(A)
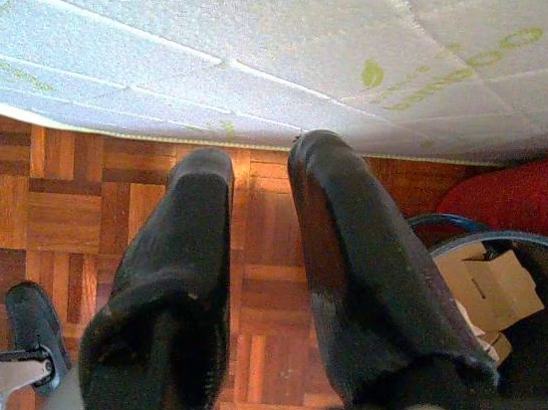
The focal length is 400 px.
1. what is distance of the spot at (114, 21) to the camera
Estimated at 18.5 centimeters.
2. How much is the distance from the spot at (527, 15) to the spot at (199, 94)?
About 21.5 centimeters.
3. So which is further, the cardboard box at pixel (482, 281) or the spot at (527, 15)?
The farther one is the cardboard box at pixel (482, 281).
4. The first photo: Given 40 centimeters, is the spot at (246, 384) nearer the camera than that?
No.
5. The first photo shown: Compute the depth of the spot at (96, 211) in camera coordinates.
That's 67.6 centimeters.
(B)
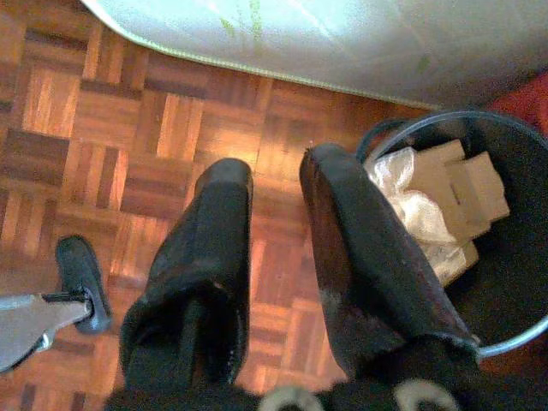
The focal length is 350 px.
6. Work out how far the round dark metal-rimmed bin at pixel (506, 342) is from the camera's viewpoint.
Its depth is about 39.1 centimeters.
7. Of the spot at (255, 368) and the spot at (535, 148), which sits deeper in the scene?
The spot at (255, 368) sits farther back.
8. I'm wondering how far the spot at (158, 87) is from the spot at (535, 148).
Looks like 62.2 centimeters.
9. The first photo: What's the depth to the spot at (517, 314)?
The depth is 49.2 centimeters.
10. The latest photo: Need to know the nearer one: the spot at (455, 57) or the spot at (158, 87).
The nearer one is the spot at (455, 57).
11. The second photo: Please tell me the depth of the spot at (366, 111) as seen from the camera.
Roughly 67.4 centimeters.
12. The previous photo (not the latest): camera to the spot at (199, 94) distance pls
The depth is 31.1 centimeters.
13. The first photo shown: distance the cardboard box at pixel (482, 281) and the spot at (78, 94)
Around 48.1 centimeters, point to point.
